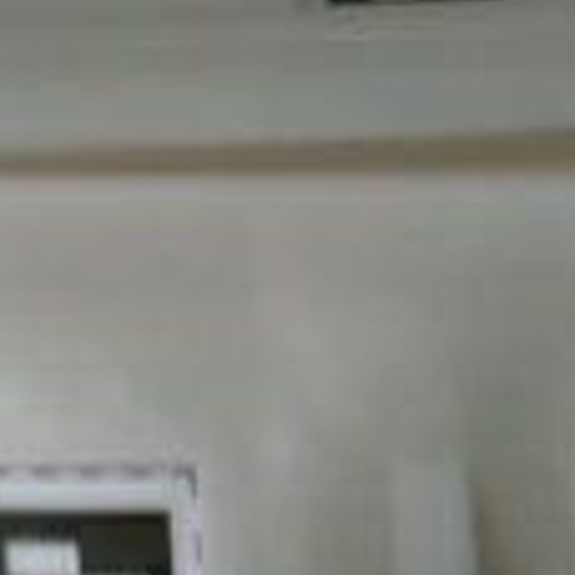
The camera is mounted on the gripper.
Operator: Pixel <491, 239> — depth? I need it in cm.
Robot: 7.1 cm, roughly.
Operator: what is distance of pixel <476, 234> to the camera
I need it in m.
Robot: 0.070 m.
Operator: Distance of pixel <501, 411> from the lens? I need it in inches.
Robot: The depth is 2.7 in.
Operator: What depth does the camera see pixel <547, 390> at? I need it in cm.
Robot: It's about 7.2 cm away.
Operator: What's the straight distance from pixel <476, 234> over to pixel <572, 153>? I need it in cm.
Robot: That's roughly 1.0 cm.
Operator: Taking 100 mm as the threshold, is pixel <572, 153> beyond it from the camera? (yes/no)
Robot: no
